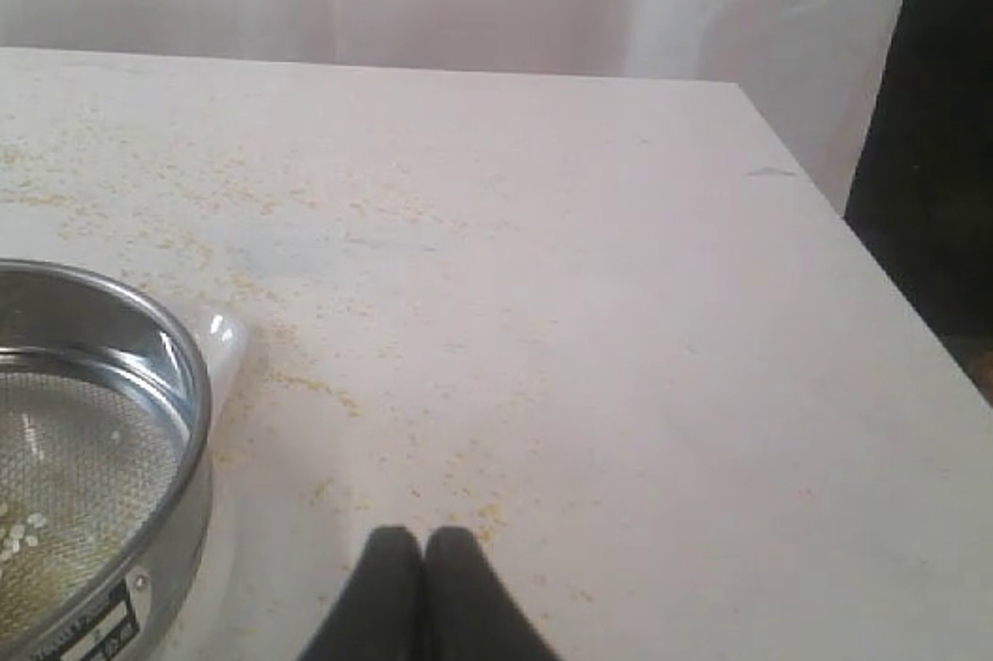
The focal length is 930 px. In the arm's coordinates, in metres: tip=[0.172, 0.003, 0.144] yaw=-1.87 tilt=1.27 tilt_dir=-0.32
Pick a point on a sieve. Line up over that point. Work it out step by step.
Sieve: at (87, 345)
Where the gripper would land: below the picture
Error right in the picture: about -0.116 m
Error up in the picture: about 0.221 m
Picture right, in the arm's axes = (cos(yaw), sin(yaw)) = (cos(-1.87), sin(-1.87)) = (-0.295, -0.956)
Picture up, in the arm's axes = (-sin(yaw), cos(yaw)) = (0.956, -0.295)
Move = error right * picture right + error up * picture up = -0.116 * (-0.295, -0.956) + 0.221 * (0.956, -0.295) = (0.245, 0.046) m
Goal = tip + move = (0.172, 0.003) + (0.245, 0.046) = (0.417, 0.049) m
Length of the move = sqrt(0.245^2 + 0.046^2) = 0.249 m
Lined up before the move (within 0.02 m)? 0.249 >= 0.02, so no
